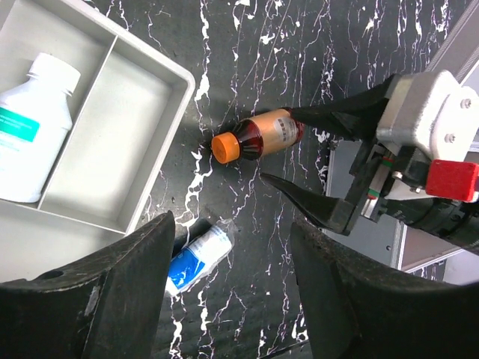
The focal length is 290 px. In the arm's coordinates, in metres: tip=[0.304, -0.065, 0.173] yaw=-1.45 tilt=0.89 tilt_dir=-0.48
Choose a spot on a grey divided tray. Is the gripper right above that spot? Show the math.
Grey divided tray: pixel (129, 101)
Where the gripper would land: (152, 184)
Error right in the picture ~ -0.005 m
Error up in the picture ~ 0.070 m
Picture right, in the arm's axes = (cos(yaw), sin(yaw)) = (cos(-1.45), sin(-1.45)) = (0.121, -0.993)
Picture up, in the arm's axes = (-sin(yaw), cos(yaw)) = (0.993, 0.121)
Move = error right * picture right + error up * picture up = -0.005 * (0.121, -0.993) + 0.070 * (0.993, 0.121) = (0.069, 0.013) m
New position = tip + move = (0.304, -0.065) + (0.069, 0.013) = (0.373, -0.052) m
Distance to move = sqrt(0.069**2 + 0.013**2) = 0.070 m
Lined up (within 0.02 m)? 0.070 >= 0.02, so no
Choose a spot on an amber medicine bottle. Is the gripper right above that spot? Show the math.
Amber medicine bottle: pixel (265, 134)
Where the gripper would land: (152, 184)
Error right in the picture ~ 0.114 m
Error up in the picture ~ 0.041 m
Picture right, in the arm's axes = (cos(yaw), sin(yaw)) = (cos(-1.45), sin(-1.45)) = (0.121, -0.993)
Picture up, in the arm's axes = (-sin(yaw), cos(yaw)) = (0.993, 0.121)
Move = error right * picture right + error up * picture up = 0.114 * (0.121, -0.993) + 0.041 * (0.993, 0.121) = (0.055, -0.108) m
New position = tip + move = (0.304, -0.065) + (0.055, -0.108) = (0.359, -0.173) m
Distance to move = sqrt(0.055**2 + (-0.108)**2) = 0.121 m
Lined up (within 0.02 m)? 0.121 >= 0.02, so no
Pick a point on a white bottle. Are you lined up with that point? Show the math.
White bottle: pixel (35, 119)
Where the gripper would land: (152, 184)
Error right in the picture ~ -0.077 m
Error up in the picture ~ 0.052 m
Picture right, in the arm's axes = (cos(yaw), sin(yaw)) = (cos(-1.45), sin(-1.45)) = (0.121, -0.993)
Picture up, in the arm's axes = (-sin(yaw), cos(yaw)) = (0.993, 0.121)
Move = error right * picture right + error up * picture up = -0.077 * (0.121, -0.993) + 0.052 * (0.993, 0.121) = (0.042, 0.083) m
New position = tip + move = (0.304, -0.065) + (0.042, 0.083) = (0.346, 0.018) m
Distance to move = sqrt(0.042**2 + 0.083**2) = 0.093 m
Lined up (within 0.02 m)? 0.093 >= 0.02, so no
